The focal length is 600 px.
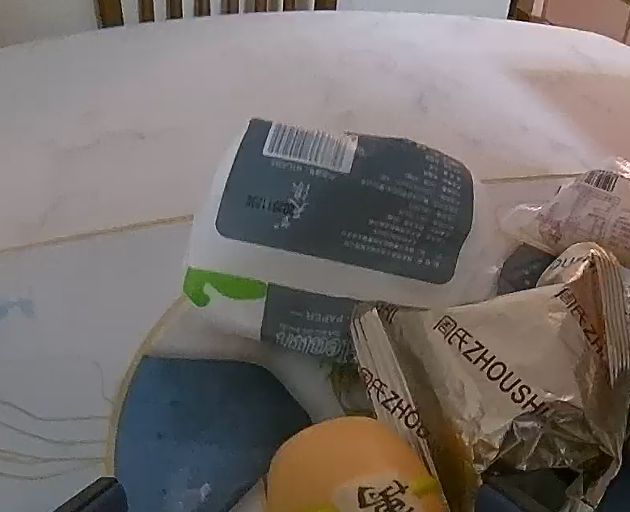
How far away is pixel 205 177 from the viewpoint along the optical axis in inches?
12.79

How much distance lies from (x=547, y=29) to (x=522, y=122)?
251 mm

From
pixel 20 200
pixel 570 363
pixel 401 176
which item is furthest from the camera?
pixel 20 200

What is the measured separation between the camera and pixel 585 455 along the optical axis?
15.4 cm

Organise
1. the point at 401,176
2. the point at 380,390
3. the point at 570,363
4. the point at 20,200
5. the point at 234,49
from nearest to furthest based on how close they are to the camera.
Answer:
the point at 570,363 < the point at 380,390 < the point at 401,176 < the point at 20,200 < the point at 234,49

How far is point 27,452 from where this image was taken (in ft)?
0.629

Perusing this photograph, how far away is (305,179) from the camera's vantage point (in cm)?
21.9

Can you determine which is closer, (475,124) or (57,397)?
(57,397)

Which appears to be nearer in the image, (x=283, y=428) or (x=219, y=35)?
(x=283, y=428)

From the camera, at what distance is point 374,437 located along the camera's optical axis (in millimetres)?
154

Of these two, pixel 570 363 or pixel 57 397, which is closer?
pixel 570 363

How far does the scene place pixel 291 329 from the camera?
0.719 feet

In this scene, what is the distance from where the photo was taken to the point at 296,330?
0.219 m

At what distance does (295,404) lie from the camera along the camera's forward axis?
217 millimetres

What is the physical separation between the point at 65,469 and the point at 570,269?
186 millimetres

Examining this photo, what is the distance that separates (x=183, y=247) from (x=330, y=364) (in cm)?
9.6

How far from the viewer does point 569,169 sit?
1.181ft

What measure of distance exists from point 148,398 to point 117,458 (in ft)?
0.090

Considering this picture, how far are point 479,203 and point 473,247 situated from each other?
1.8 centimetres

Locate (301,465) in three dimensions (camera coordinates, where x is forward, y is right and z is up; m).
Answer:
(0.150, -0.003, -0.054)

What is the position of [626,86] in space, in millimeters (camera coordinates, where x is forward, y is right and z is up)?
(491, 284, 164)

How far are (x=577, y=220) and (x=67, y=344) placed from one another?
23.4 cm

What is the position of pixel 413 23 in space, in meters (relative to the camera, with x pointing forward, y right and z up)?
(0.537, 0.092, 0.220)
